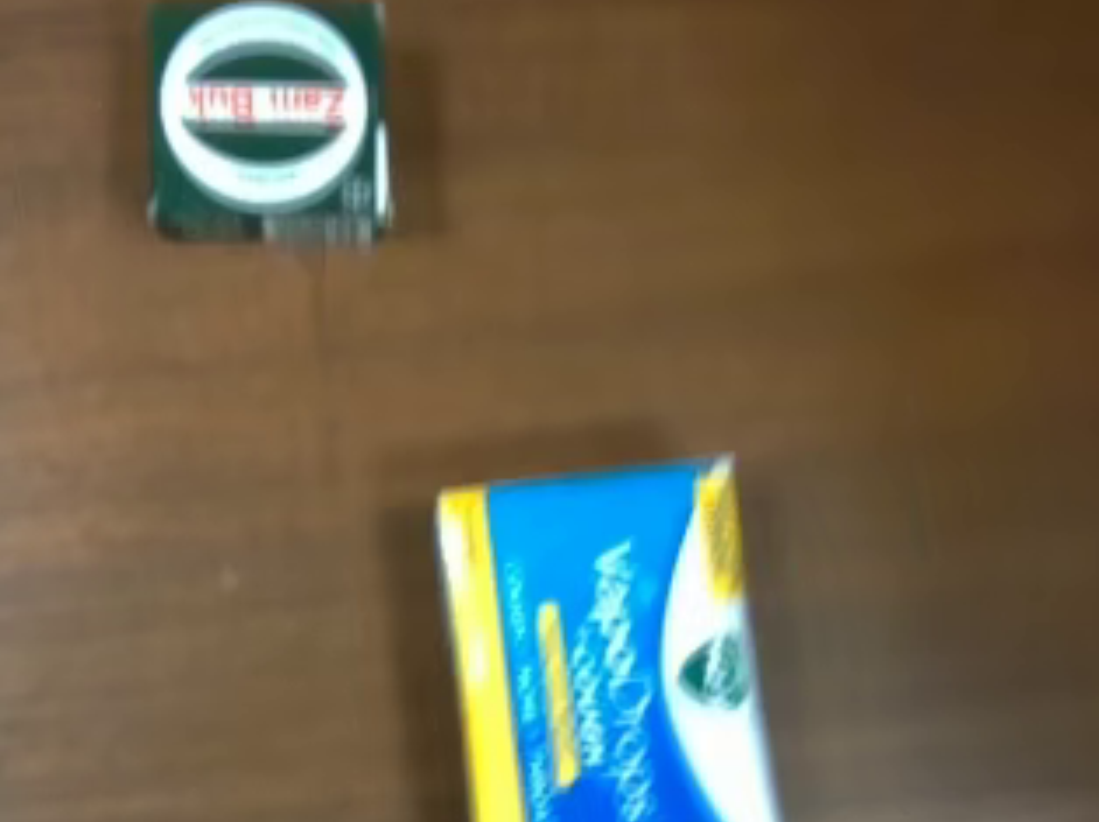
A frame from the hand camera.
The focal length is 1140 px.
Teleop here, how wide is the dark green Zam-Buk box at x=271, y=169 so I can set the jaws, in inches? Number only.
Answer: 2.5
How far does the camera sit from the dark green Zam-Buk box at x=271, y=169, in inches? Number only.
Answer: 12.3
